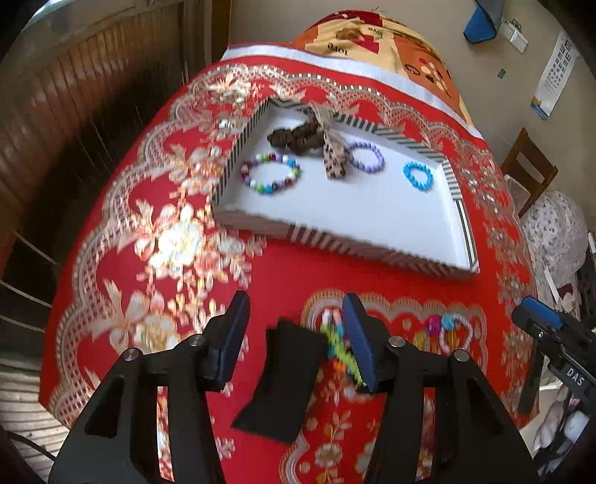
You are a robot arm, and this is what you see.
> Are the camera and the leopard ribbon at (333, 160) more than 0.2 m apart? Write 1 for yes and 0 for no.
1
> distance camera the brown scrunchie at (294, 140)
Use a full sentence.
The distance between the lens and the brown scrunchie at (294, 140) is 0.280 m.
> closest to cam between pixel (298, 66) and pixel (484, 320)? Use a full sentence.
Between pixel (484, 320) and pixel (298, 66), the nearer to the camera turns out to be pixel (484, 320).
> What depth would a depth sensor at the camera report for pixel (357, 133)? Tell me briefly.
The camera sees pixel (357, 133) at a depth of 0.339 m.
> In terms of distance to the camera, which is greater: pixel (317, 199) or pixel (484, 228)? Use a full sentence.
Between pixel (317, 199) and pixel (484, 228), the greater distance from the camera belongs to pixel (484, 228).
